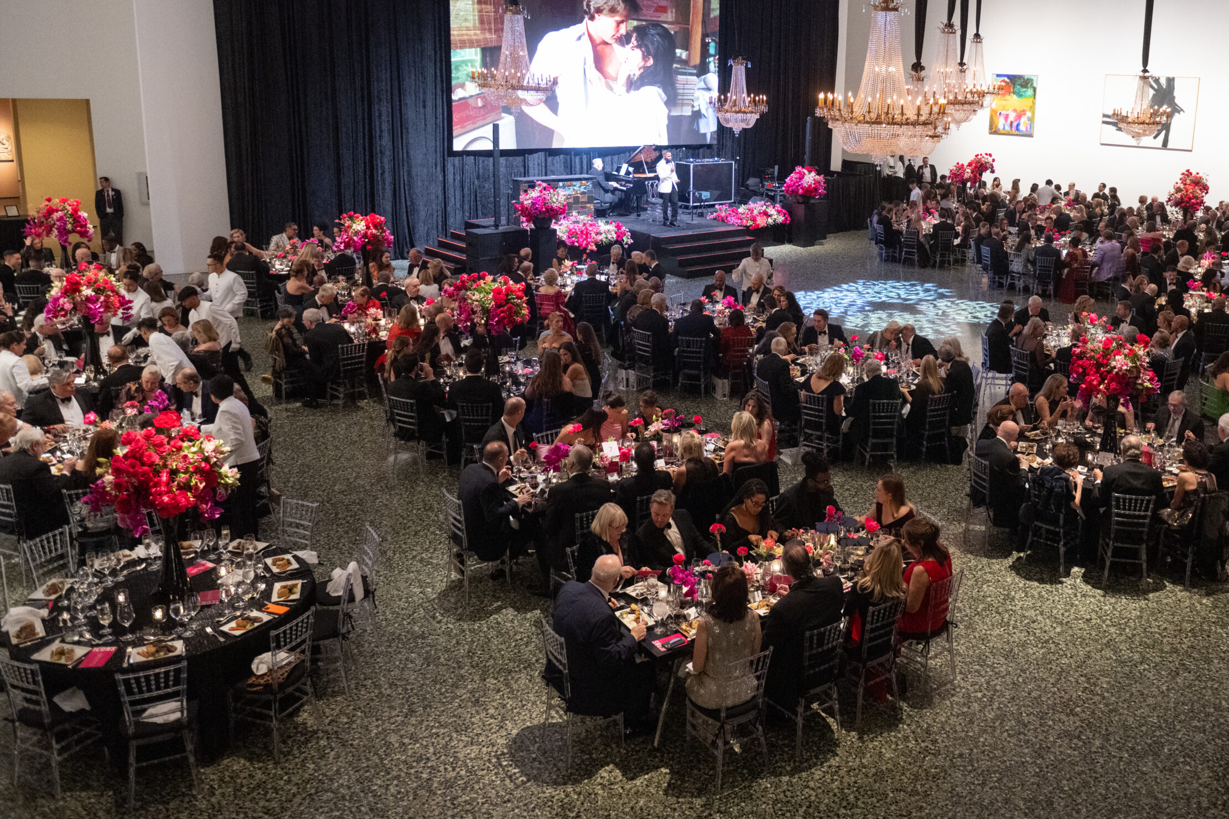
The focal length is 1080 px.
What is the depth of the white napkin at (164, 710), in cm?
540.2
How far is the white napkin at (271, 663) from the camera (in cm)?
587.5
